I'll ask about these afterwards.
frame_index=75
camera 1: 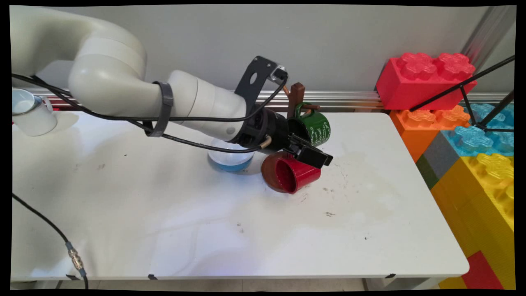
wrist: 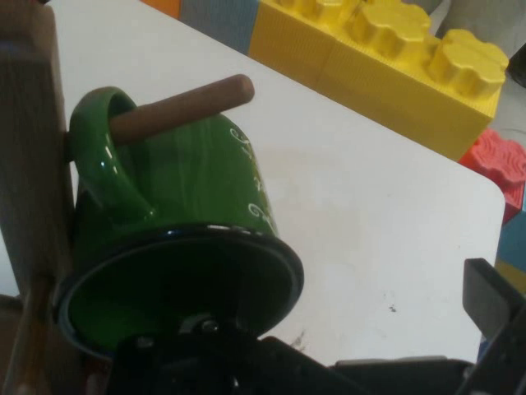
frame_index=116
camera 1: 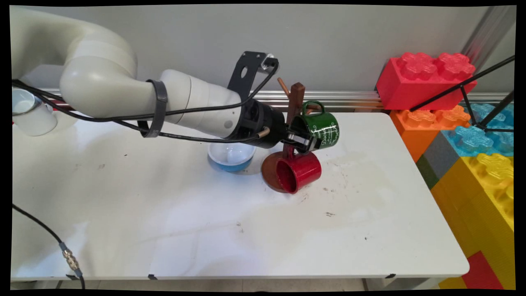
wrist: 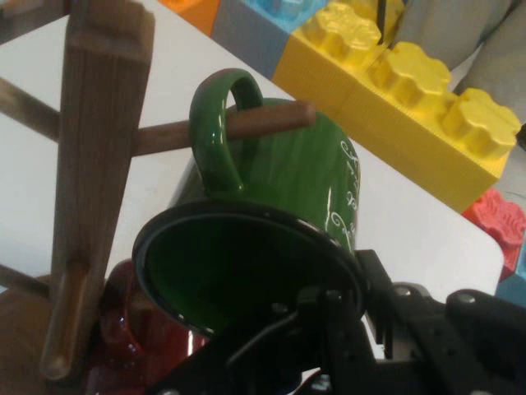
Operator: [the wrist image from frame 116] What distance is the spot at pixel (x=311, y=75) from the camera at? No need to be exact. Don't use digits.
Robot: ninety-two centimetres
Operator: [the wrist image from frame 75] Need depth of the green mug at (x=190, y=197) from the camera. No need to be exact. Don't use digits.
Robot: seventeen centimetres
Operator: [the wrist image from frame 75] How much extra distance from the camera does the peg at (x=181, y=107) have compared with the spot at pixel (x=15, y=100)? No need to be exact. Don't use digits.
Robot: two centimetres
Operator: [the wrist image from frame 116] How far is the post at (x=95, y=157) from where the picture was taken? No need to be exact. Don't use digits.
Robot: sixteen centimetres
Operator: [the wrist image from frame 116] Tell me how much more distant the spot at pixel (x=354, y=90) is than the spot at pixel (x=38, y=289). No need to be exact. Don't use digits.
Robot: sixty-four centimetres
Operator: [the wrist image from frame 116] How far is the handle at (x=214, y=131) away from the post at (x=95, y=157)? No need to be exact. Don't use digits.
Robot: four centimetres
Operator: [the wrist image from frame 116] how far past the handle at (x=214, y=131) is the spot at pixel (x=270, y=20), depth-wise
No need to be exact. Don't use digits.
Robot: seventy-five centimetres
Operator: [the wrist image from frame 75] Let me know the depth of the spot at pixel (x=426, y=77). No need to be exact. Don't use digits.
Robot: eighty-six centimetres
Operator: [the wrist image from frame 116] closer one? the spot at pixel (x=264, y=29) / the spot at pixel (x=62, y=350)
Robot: the spot at pixel (x=62, y=350)
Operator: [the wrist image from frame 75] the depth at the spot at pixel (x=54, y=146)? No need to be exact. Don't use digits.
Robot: fifteen centimetres
